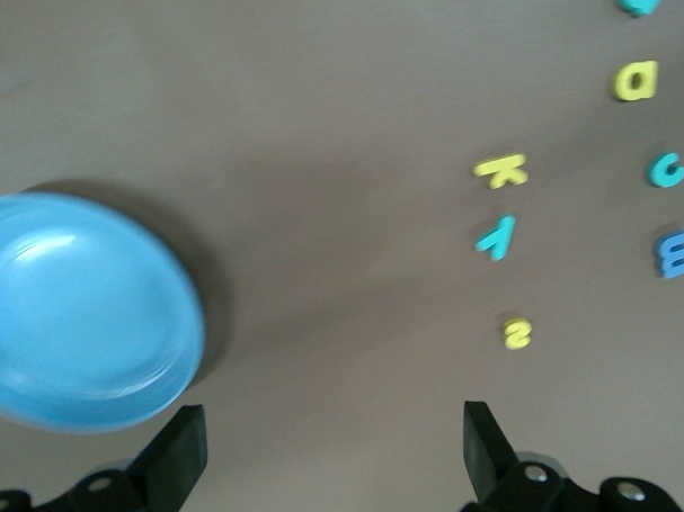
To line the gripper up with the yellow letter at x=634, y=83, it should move 199 mm to the right and 163 mm up.
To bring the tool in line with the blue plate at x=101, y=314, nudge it left.
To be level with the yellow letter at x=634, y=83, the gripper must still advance 153 mm.
